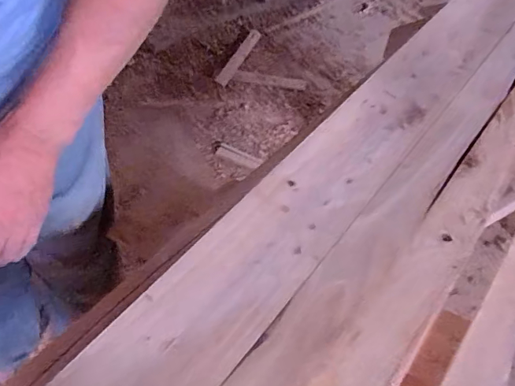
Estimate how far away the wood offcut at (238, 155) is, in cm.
147.7
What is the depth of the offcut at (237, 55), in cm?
184.1
